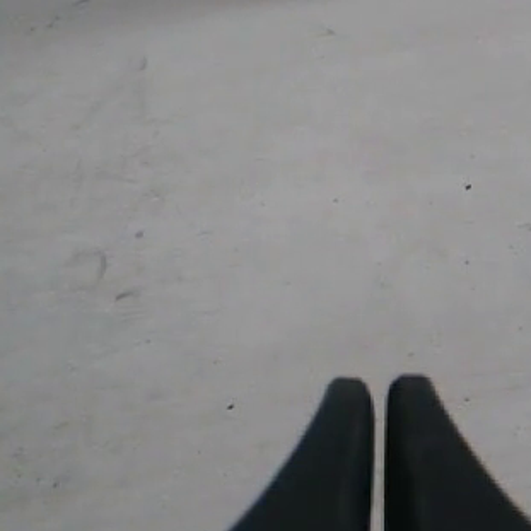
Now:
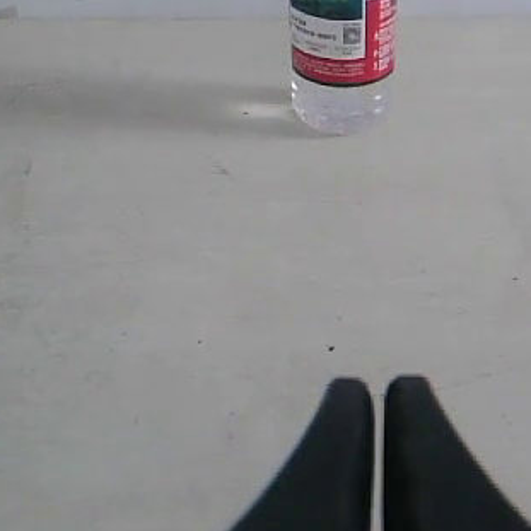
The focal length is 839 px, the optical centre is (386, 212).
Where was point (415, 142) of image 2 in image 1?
out of view
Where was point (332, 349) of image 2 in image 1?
[469, 187]
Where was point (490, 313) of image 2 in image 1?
out of view
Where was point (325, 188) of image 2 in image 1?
[436, 29]
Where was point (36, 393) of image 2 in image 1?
[191, 270]
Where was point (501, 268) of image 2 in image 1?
out of view
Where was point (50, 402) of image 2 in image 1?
[205, 276]
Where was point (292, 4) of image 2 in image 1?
out of view
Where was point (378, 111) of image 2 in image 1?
out of view
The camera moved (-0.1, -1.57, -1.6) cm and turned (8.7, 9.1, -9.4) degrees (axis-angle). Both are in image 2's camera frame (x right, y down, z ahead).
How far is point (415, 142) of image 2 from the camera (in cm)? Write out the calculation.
Same point in image 1: out of view, so can't triangulate
Depth by eye ≈ 51.4 cm
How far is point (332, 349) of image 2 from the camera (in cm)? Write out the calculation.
Same point in image 1: (469, 187)
Lens distortion: small
With the camera's turn undone = (469, 187) rotated by (-8.7, -9.1, 9.4) degrees = (328, 318)
Parallax in y = 318 - 349 = -31 px
Pixels from centre = 318 - 212 = 106 px
Depth = (focal length * move down - pixels from centre * move ahead) / parallax = (839 * (-1.57) - 106 * (-1.6)) / (-31) = (-1317.23 - (-169.6)) / (-31) = -1147.63 / (-31) = 37.0 cm
